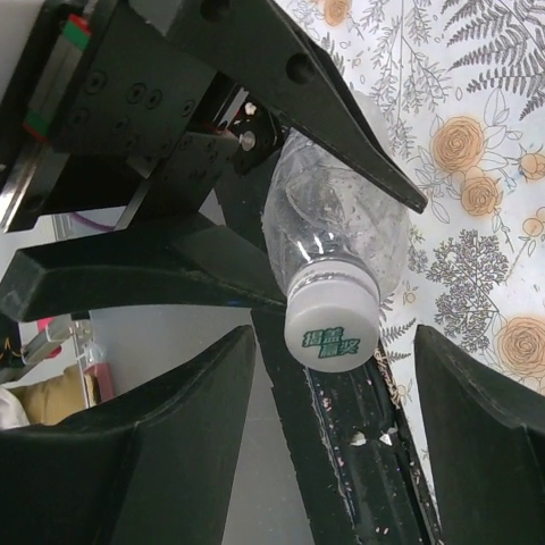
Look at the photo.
the white cap width, estimated	3 cm.
sensor-to-label distance	14 cm.
the bottle depth	16 cm.
point-to-point distance the bottle at (336, 233)–the white cap at (332, 317)	4 cm.
